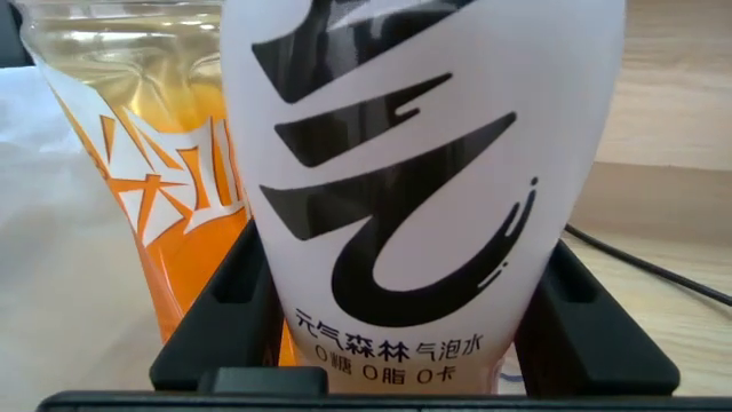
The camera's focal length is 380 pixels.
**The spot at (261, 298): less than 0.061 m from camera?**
No

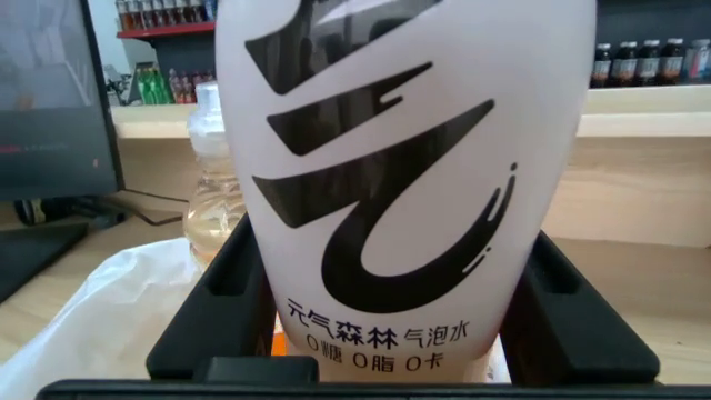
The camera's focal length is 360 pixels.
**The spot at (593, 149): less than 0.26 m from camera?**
No

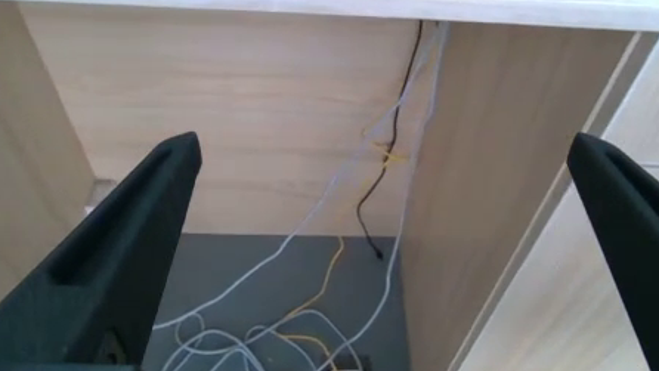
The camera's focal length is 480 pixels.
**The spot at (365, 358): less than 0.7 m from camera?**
No

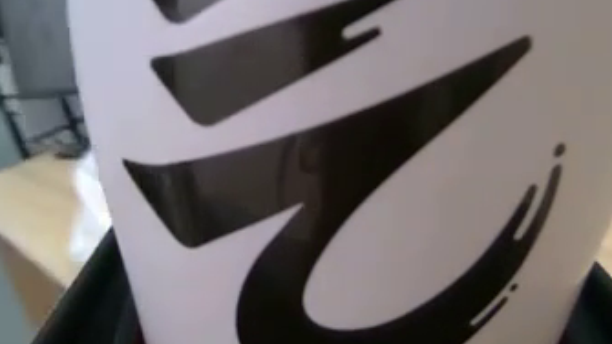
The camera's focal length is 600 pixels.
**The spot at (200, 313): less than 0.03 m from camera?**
No

